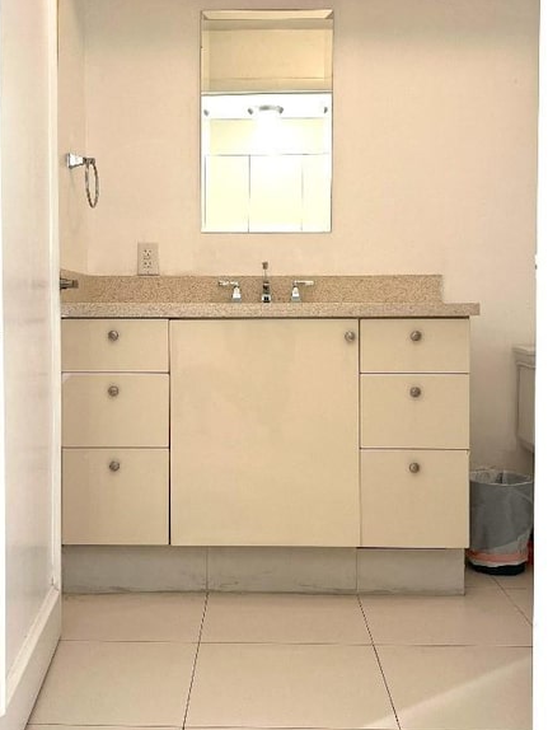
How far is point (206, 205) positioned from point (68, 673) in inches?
68.6

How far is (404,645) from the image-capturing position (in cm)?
237

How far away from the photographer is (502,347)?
3347 millimetres

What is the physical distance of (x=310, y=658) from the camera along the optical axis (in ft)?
7.45

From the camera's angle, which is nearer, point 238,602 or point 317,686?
point 317,686

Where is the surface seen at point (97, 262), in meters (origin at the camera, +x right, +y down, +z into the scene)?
(-0.65, -0.38, 3.25)

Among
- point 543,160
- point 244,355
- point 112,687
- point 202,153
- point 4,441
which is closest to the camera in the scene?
point 543,160

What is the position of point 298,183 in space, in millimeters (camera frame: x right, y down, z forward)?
(88, -663, 3262)

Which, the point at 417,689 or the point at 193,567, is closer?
the point at 417,689

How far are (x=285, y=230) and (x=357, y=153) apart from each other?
0.39 meters

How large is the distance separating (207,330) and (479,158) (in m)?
1.30

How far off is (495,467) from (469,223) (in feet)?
2.96

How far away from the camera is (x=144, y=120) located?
3.24 m

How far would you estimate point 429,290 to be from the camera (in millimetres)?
3281

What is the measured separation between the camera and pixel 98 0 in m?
3.21

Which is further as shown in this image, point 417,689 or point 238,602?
point 238,602

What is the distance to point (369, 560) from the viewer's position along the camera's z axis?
111 inches

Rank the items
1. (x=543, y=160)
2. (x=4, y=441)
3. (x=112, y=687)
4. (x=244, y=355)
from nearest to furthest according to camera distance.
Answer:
(x=543, y=160)
(x=4, y=441)
(x=112, y=687)
(x=244, y=355)

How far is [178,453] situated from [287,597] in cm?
56

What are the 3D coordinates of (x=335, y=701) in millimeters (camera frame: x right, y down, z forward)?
(134, 745, 2020)

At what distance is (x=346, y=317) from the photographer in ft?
8.81

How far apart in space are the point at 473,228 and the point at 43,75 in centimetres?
178

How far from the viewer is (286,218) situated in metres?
3.27
